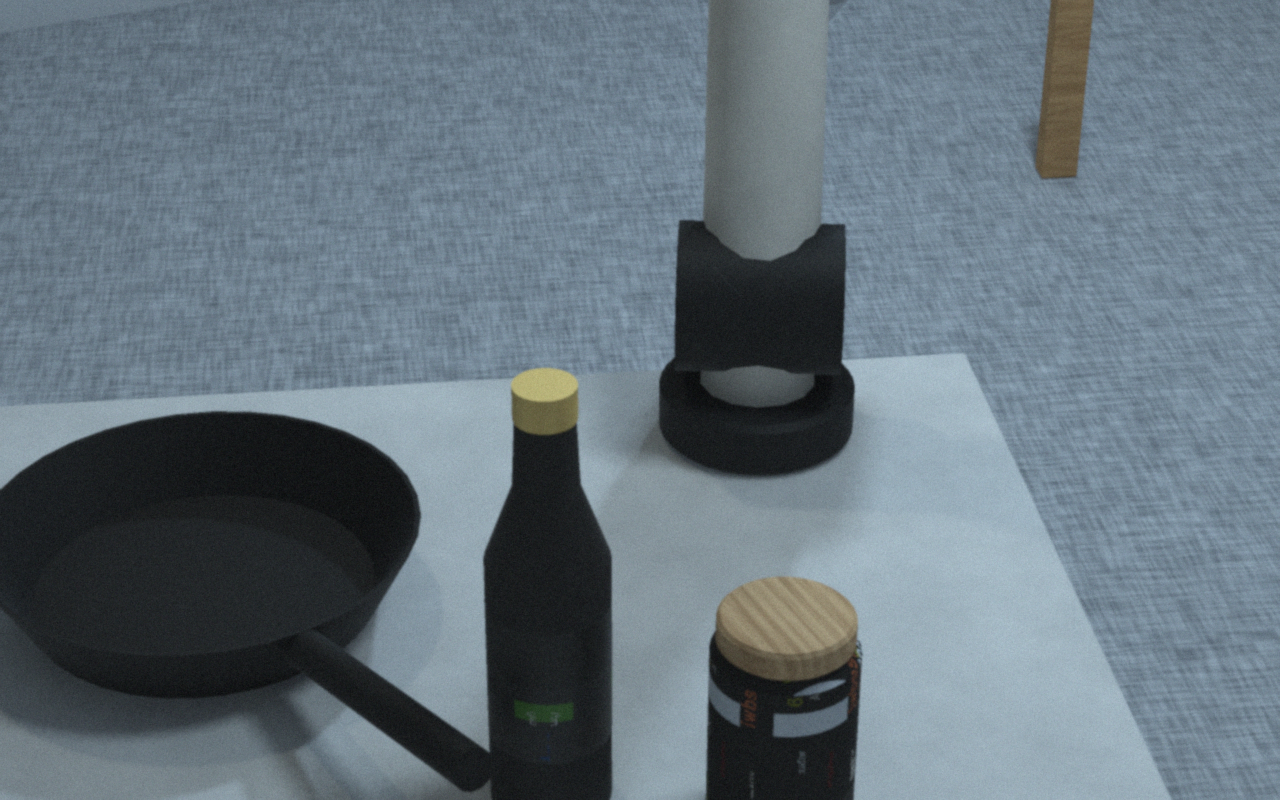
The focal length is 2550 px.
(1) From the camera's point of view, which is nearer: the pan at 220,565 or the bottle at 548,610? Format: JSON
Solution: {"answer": "bottle"}
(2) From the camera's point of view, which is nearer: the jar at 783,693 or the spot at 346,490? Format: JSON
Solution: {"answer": "jar at 783,693"}
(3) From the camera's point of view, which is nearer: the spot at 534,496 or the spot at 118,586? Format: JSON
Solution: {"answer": "spot at 534,496"}
